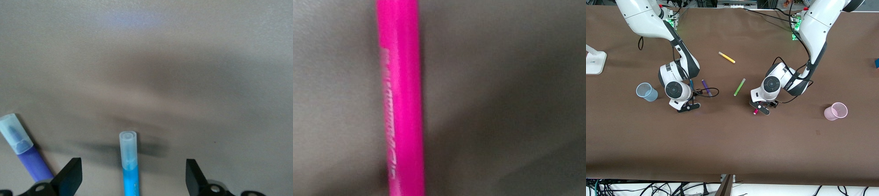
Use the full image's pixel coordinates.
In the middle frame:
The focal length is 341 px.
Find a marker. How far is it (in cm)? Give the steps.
Position in the image: (400, 116)
Edge pixels: (386, 134), (423, 132)
Apparent span = √((423 − 386)² + (134 − 132)²) = 37 px
Real span ≈ 1.4 cm
Depth = focal length × real span / apparent span = 341 × 1.4 / 37 = 12.9 cm
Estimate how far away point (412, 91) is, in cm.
12.6
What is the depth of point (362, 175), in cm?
14.8
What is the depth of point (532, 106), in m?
0.140
